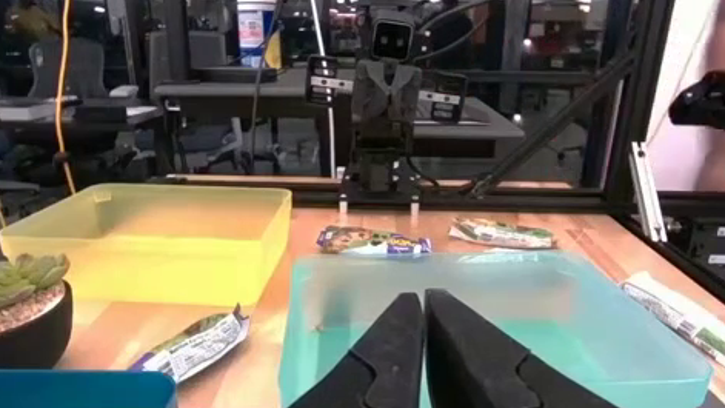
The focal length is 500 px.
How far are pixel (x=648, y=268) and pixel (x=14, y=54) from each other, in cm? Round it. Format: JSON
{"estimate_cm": 382}

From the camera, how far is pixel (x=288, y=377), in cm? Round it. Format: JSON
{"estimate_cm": 30}

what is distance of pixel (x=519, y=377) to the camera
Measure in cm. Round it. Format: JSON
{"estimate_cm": 7}

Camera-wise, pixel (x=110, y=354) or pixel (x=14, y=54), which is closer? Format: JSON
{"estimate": "pixel (x=110, y=354)"}

